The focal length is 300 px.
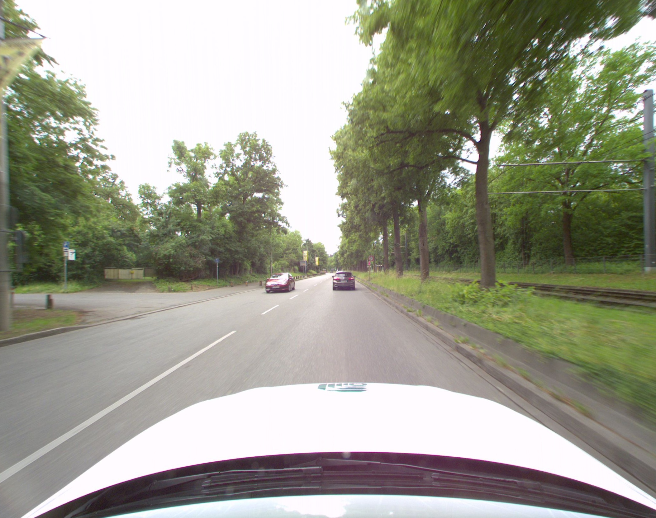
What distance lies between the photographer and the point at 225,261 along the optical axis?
107 ft

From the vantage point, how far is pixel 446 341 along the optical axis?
617 cm

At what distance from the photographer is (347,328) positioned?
310 inches

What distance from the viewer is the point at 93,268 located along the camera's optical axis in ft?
83.3

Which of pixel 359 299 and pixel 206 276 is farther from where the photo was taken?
pixel 206 276

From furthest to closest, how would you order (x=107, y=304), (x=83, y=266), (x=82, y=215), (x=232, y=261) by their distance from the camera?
(x=232, y=261), (x=83, y=266), (x=107, y=304), (x=82, y=215)

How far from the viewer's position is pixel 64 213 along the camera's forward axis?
11.5m

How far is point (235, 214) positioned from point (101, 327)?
30.2m

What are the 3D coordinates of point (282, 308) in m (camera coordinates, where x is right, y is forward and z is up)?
(-1.87, 12.45, -2.01)

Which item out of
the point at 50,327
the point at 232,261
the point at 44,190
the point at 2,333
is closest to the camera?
the point at 2,333

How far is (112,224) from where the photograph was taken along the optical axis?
1069 inches

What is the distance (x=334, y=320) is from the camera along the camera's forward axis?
9158 mm

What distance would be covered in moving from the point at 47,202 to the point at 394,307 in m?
13.6

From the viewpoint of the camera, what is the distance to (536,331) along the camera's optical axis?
4881mm

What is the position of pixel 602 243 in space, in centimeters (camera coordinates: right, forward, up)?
(2136, 2283, 120)

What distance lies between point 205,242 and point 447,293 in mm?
24267

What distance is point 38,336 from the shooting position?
8.08 meters

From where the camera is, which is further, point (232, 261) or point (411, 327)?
point (232, 261)

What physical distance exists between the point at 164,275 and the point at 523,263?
35.5m

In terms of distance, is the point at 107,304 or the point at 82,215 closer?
the point at 82,215

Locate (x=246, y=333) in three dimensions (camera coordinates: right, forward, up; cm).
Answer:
(-202, 752, -183)

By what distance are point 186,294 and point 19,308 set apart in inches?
371

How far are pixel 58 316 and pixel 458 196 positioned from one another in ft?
55.5
